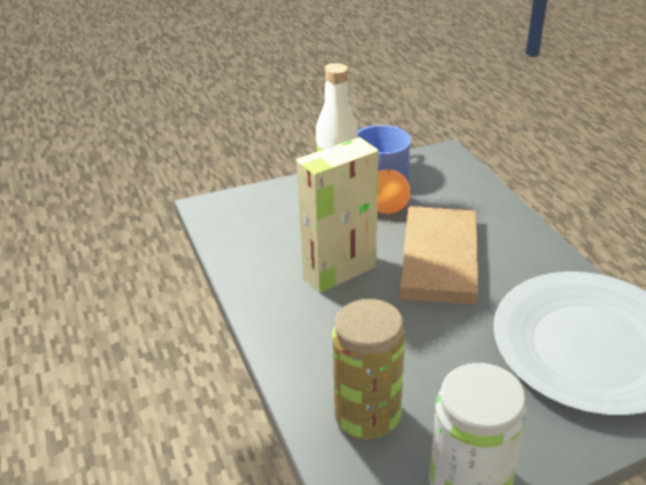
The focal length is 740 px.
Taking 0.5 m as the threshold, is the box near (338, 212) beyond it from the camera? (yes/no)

yes

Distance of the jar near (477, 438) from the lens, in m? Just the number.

0.663

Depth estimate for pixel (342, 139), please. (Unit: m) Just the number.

1.076

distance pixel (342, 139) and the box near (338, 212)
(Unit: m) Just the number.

0.164

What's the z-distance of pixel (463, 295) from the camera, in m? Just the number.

0.978

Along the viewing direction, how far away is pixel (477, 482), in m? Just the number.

0.696

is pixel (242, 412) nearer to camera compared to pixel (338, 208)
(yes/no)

no

